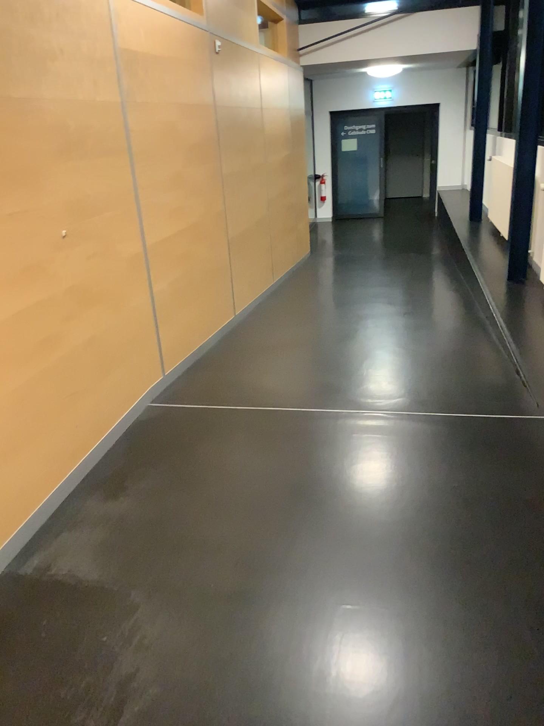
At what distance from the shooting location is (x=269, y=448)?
281 centimetres

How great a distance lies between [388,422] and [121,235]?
1.63 m

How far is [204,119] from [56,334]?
2599mm

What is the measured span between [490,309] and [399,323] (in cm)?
65

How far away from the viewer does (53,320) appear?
245 cm

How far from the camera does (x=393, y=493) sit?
7.84 feet

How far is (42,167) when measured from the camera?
2348mm

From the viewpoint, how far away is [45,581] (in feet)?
6.71

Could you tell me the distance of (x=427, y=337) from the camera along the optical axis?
13.7ft

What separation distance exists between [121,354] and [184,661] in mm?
1713

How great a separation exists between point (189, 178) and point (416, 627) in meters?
3.25

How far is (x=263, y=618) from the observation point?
1833 millimetres

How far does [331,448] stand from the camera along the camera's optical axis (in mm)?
2766

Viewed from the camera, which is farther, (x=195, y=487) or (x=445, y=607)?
(x=195, y=487)

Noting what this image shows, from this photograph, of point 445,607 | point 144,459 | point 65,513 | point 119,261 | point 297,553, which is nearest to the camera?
point 445,607

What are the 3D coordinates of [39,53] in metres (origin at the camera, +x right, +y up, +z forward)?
(-0.89, 1.16, 2.32)

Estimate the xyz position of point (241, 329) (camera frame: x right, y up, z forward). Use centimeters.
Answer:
(-24, 21, 477)

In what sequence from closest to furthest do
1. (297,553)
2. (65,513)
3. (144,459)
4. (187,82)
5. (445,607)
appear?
(445,607)
(297,553)
(65,513)
(144,459)
(187,82)

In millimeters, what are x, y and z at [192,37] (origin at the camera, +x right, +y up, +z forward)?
(-521, 2122, 4023)

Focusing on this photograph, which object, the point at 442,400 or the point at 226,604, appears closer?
the point at 226,604

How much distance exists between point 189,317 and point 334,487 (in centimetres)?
202

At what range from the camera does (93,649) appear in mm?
1763

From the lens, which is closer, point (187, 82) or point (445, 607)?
point (445, 607)
